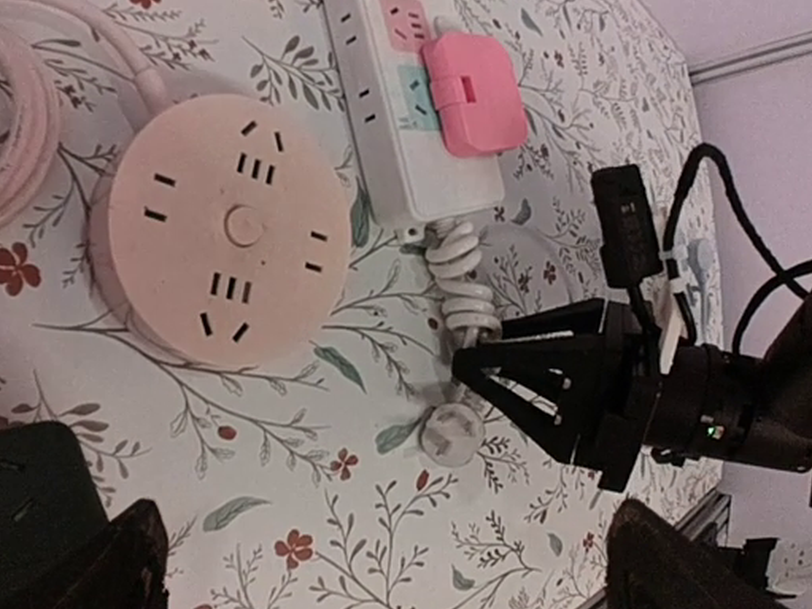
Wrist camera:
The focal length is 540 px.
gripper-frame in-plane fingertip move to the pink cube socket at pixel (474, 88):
right by 4 cm and up by 6 cm
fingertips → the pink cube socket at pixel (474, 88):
23 cm
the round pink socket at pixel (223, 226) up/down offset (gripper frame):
up by 2 cm
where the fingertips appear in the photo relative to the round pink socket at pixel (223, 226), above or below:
below
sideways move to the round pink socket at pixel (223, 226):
left by 6 cm
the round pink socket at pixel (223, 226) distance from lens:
18 cm
